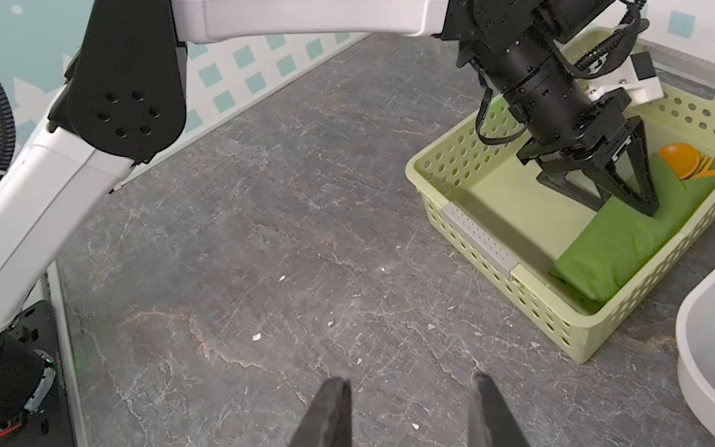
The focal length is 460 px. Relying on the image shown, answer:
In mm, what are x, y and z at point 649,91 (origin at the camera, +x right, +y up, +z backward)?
(273, 115, -393)

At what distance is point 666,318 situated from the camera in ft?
1.212

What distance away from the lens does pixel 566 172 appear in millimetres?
421

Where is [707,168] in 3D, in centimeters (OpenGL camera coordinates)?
(33.9, 4.9, -41.2)

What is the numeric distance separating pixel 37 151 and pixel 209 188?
325mm

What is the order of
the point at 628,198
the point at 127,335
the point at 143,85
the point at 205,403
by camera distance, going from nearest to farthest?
the point at 143,85 < the point at 628,198 < the point at 205,403 < the point at 127,335

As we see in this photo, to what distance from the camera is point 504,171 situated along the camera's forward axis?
0.499 metres

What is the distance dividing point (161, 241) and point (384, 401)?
339 mm

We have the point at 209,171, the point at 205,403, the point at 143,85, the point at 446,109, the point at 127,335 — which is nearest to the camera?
the point at 143,85

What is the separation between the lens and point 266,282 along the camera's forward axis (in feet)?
1.678

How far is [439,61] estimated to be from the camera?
26.33 inches

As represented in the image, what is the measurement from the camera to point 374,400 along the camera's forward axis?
1.332 ft

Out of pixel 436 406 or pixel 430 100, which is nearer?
pixel 436 406

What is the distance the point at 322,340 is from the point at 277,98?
398 millimetres

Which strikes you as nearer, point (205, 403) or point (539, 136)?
point (539, 136)

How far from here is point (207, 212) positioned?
0.602 m

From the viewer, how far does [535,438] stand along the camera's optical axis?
35.3 centimetres

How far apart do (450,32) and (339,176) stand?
279 millimetres

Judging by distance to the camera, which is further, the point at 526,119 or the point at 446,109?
the point at 446,109

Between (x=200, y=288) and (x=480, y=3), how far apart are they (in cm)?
39.6

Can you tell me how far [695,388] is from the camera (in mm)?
294

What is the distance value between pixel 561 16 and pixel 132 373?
0.492m

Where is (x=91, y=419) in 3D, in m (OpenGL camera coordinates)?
(-0.235, -0.159, -0.478)
